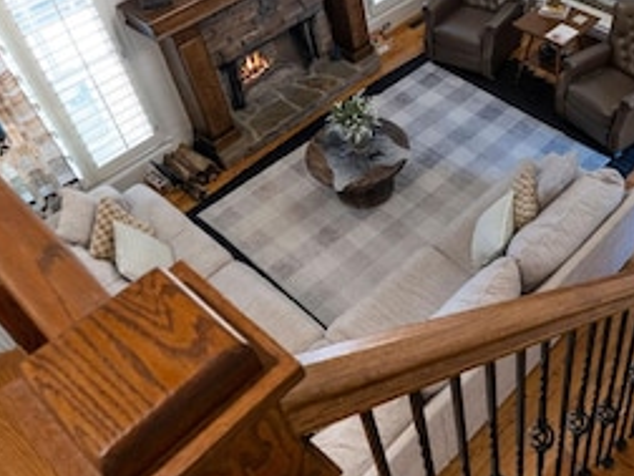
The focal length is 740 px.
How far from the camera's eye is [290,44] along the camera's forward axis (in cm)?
687

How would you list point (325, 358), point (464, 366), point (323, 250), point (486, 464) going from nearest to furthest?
point (325, 358) → point (464, 366) → point (486, 464) → point (323, 250)

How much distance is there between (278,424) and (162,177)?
5709mm

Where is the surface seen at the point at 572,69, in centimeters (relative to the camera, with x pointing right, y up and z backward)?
(210, 139, -575)

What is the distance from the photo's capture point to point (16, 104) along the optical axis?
17.5ft

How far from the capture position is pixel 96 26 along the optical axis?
558cm

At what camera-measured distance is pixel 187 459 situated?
2.25 feet

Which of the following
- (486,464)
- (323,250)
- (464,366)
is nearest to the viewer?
(464,366)

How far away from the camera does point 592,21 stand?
6136 mm

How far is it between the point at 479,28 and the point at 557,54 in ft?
2.45

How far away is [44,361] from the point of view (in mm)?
722

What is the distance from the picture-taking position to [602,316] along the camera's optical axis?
5.04 ft

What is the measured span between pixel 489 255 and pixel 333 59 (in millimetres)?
3385

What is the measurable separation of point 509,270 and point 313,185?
2488 mm

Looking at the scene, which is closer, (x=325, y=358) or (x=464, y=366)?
(x=325, y=358)

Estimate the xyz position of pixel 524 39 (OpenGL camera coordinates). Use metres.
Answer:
(1.96, 1.89, -6.67)

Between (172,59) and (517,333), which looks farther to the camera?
(172,59)

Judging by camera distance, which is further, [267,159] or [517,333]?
[267,159]

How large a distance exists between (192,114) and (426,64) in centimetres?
219

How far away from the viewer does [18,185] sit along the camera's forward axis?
579 centimetres

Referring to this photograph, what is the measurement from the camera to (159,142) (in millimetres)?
6354

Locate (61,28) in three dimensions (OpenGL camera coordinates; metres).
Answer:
(-1.64, 1.43, -5.46)

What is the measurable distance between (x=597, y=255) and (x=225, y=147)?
330 cm
